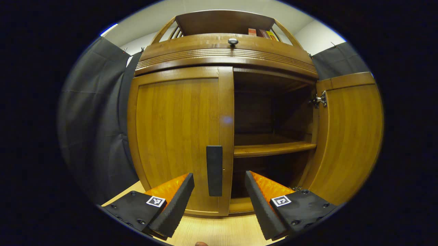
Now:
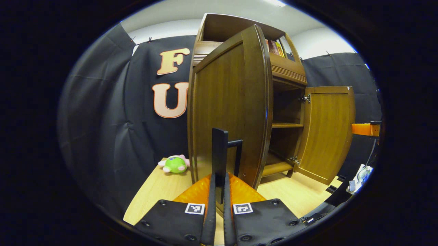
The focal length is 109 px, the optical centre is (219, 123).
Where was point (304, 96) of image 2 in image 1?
[316, 96]
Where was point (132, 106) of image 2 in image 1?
[125, 117]
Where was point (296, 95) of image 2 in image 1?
[304, 96]
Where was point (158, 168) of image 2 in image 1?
hidden
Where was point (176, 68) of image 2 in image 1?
hidden
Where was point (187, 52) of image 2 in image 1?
hidden
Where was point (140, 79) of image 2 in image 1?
hidden
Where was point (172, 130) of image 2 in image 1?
hidden
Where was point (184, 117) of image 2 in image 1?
hidden
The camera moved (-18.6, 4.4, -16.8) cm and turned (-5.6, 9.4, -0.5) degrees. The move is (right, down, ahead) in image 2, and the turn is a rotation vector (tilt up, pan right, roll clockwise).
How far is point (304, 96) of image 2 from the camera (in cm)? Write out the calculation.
In image 1: (316, 96)
Lens distortion: too large to triangulate
Depth by eye ≈ 42.7 cm
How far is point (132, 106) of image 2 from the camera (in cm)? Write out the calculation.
In image 1: (125, 117)
Lens distortion: too large to triangulate
Depth by eye ≈ 74.0 cm
